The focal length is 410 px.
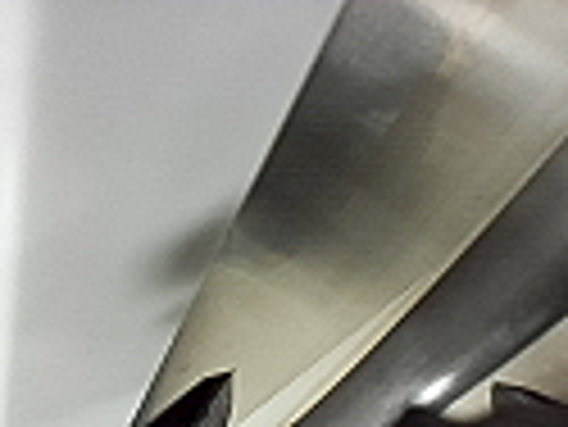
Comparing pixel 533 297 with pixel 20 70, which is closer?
pixel 20 70

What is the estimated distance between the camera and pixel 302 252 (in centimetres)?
18.0

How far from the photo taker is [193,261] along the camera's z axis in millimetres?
108

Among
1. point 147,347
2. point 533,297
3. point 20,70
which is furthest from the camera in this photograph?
point 533,297

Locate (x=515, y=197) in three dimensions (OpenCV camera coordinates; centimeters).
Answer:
(9.1, -0.6, 15.8)

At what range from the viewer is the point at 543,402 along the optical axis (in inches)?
3.63

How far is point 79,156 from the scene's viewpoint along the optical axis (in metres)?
0.067

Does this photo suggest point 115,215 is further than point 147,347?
No

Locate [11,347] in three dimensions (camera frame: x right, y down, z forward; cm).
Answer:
(-6.5, 3.2, 10.0)

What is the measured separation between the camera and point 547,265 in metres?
0.151

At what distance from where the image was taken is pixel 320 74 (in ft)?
0.423

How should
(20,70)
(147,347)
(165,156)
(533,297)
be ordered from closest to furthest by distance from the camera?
1. (20,70)
2. (165,156)
3. (147,347)
4. (533,297)

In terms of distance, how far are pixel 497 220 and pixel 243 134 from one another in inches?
4.98

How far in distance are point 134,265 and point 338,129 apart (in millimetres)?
84

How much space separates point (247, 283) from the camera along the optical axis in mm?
179

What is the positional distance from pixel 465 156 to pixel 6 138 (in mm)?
147

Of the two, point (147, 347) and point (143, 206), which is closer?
point (143, 206)

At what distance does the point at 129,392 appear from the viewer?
0.485 feet

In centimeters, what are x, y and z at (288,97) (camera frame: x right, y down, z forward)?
(0.1, -2.2, 7.9)

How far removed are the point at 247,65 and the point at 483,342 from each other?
15.7cm

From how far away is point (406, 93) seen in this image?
13.7 cm
